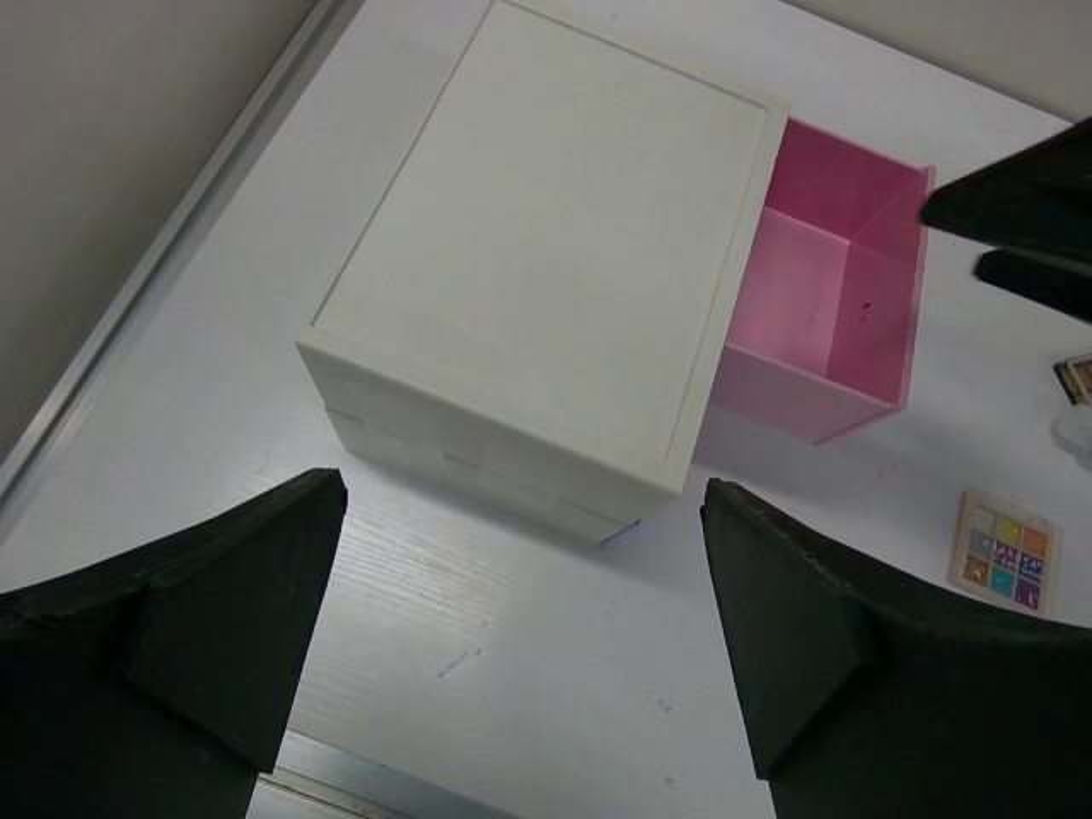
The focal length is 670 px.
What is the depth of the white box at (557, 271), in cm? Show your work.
Actual size ≈ 16.2 cm
Edges: (381, 204), (724, 334)
Size in the image = sqrt((724 - 381)^2 + (334 - 204)^2) = 367 px
Depth = focal length * actual size / size in the image = 670 * 16.2 / 367 = 29.6 cm
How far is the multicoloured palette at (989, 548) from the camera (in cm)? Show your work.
Actual size ≈ 7.2 cm
Edges: (956, 536), (1051, 570)
Size in the image = sqrt((1051 - 956)^2 + (570 - 536)^2) = 101 px
Depth = focal length * actual size / size in the image = 670 * 7.2 / 101 = 47.8 cm
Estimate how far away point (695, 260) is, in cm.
30.8
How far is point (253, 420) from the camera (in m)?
0.42
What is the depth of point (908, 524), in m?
0.46
